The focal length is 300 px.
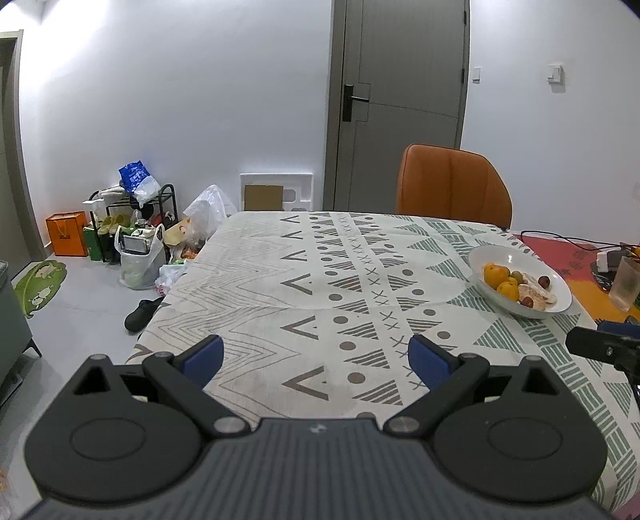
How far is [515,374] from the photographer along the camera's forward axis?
0.07m

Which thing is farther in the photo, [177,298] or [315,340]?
[177,298]

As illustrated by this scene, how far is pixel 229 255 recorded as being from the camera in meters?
0.50

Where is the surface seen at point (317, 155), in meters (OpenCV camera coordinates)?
(-0.005, -0.701, 1.768)

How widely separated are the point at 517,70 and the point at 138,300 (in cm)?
245.5

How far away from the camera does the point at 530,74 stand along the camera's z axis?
922 mm

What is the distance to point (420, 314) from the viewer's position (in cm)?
38.8

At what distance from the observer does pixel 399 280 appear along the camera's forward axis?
45.2 centimetres

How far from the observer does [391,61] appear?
1.47m

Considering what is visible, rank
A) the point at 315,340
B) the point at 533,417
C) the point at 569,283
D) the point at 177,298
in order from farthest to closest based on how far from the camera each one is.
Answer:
the point at 569,283
the point at 177,298
the point at 315,340
the point at 533,417

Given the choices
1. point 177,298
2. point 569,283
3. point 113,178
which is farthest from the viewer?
point 113,178

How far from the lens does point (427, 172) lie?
893 millimetres

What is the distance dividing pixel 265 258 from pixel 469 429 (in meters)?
0.46

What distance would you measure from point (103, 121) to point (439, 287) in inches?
89.69

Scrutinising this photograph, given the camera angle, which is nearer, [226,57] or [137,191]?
[226,57]

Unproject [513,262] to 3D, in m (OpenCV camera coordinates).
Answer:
(0.377, -0.009, 0.484)

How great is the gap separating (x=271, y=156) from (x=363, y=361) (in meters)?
1.69

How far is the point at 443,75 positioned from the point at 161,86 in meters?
1.82

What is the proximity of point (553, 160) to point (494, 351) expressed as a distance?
1.16 m

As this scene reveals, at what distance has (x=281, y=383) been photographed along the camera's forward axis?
0.912ft

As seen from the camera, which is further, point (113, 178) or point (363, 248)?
point (113, 178)

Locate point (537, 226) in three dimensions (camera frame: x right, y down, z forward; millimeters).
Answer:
(1015, -190, 1090)

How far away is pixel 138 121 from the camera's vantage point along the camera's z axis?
1560 mm
